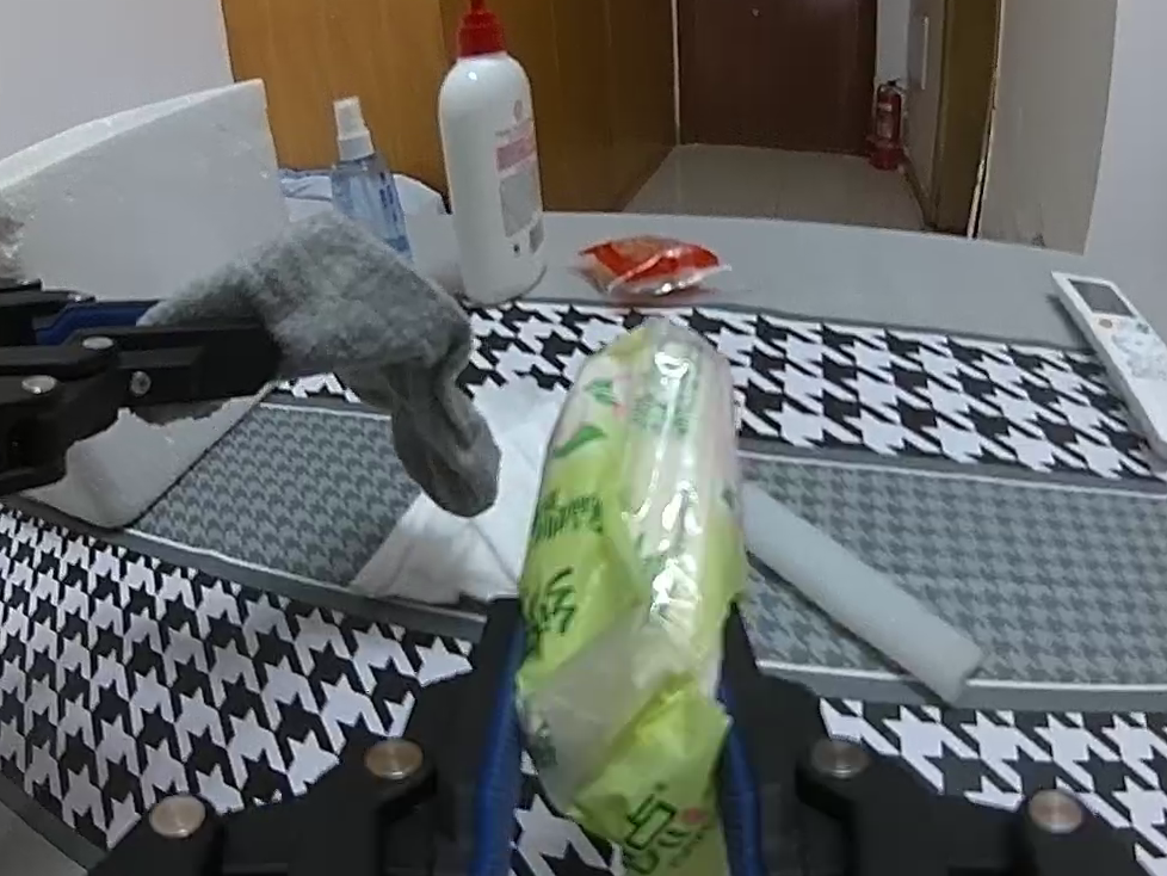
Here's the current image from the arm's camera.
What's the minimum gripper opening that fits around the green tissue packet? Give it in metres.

0.028 meters

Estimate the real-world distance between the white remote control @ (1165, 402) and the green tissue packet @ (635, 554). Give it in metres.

0.317 meters

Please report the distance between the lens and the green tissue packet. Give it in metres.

0.103 meters

